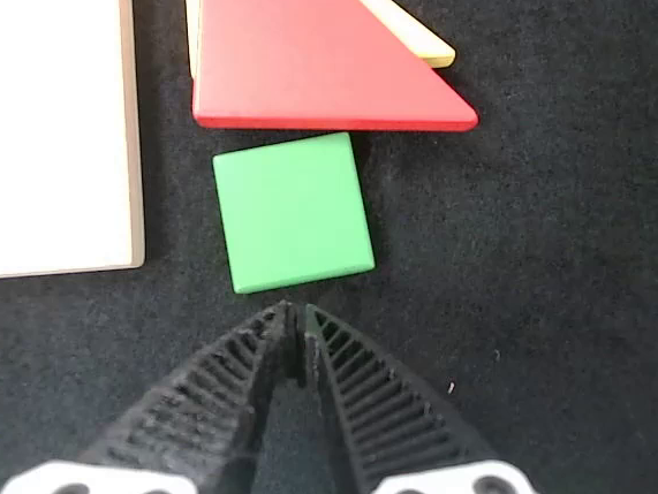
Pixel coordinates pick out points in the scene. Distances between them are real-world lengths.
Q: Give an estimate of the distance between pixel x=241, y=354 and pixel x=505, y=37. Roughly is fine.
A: 109 mm
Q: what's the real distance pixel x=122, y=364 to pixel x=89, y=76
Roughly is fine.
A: 78 mm
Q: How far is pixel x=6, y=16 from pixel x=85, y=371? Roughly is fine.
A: 99 mm
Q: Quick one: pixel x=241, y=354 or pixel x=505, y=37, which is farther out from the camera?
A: pixel x=505, y=37
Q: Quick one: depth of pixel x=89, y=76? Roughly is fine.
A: 142 mm
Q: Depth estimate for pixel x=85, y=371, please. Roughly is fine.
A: 137 mm
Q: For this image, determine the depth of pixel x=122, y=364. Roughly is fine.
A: 139 mm
